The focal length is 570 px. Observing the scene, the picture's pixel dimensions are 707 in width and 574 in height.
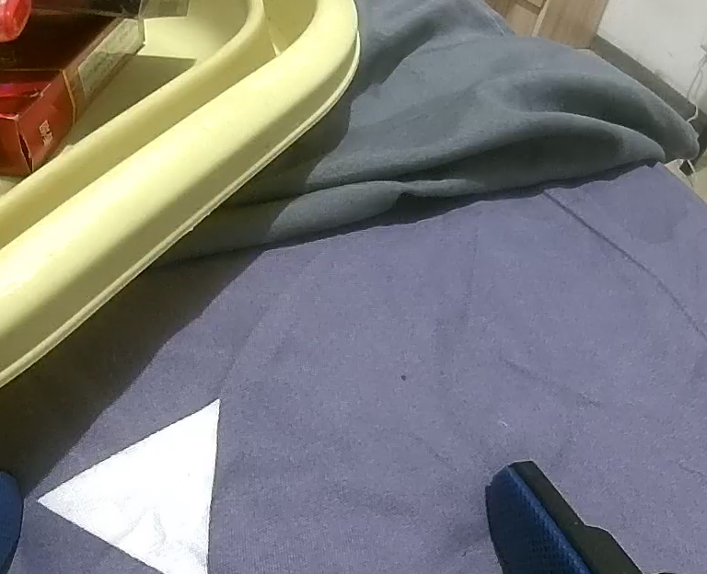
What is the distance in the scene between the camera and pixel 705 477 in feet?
0.378

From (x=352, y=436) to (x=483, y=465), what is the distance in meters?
0.029

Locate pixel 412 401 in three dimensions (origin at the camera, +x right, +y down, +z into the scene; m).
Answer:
(0.013, 0.025, 0.122)

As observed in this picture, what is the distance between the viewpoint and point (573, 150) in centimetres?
18.9

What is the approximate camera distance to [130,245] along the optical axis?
9.0 cm

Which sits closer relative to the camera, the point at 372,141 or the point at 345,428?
the point at 345,428

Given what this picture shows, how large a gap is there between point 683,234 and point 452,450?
0.128 m

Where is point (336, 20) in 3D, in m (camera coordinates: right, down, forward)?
(-0.002, -0.073, 0.145)

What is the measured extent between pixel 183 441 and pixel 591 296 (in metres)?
0.113

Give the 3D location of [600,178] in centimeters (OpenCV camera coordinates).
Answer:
(9.2, -3.9, 19.5)

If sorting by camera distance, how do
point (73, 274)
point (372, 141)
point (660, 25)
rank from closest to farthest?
1. point (73, 274)
2. point (372, 141)
3. point (660, 25)

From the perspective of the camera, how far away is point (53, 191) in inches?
3.73

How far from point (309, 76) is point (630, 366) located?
107 millimetres

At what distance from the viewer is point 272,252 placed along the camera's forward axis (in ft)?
0.474

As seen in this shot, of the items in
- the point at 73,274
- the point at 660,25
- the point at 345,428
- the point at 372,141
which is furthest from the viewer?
the point at 660,25

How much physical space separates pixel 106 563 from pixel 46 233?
0.195 ft

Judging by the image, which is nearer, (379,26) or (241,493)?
(241,493)

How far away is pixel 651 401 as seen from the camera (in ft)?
0.425

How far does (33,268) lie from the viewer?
7.7 centimetres

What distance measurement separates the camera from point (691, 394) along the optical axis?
132 mm

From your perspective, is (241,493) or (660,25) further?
(660,25)

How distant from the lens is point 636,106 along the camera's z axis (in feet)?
0.659

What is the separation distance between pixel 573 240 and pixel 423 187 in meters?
0.049
